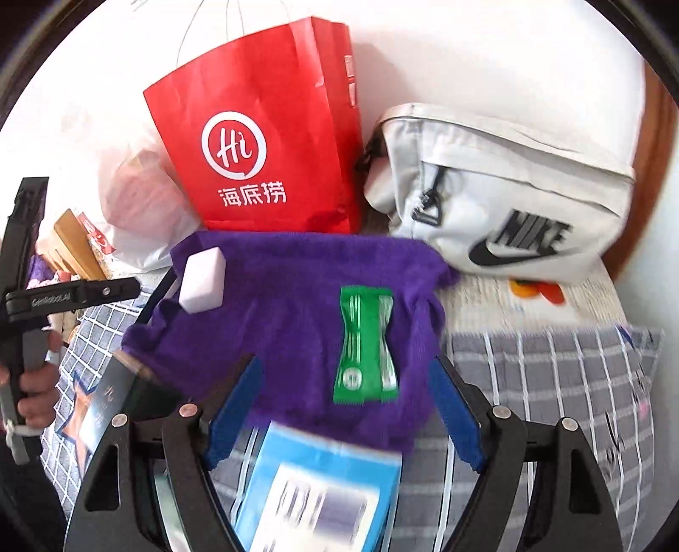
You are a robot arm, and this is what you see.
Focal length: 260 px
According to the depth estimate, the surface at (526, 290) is 25.7 centimeters from the camera.
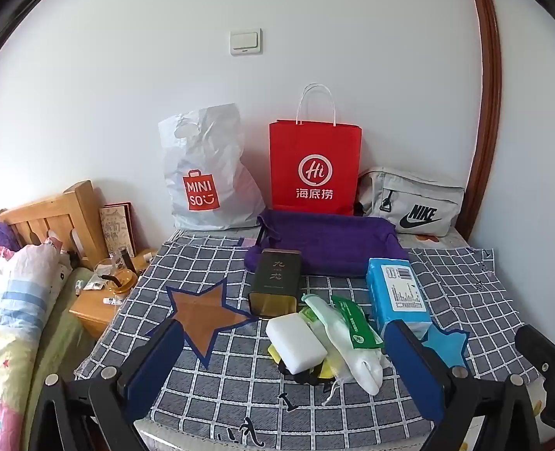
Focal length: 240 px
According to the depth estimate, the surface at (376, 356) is 26.8 centimeters from the camera.
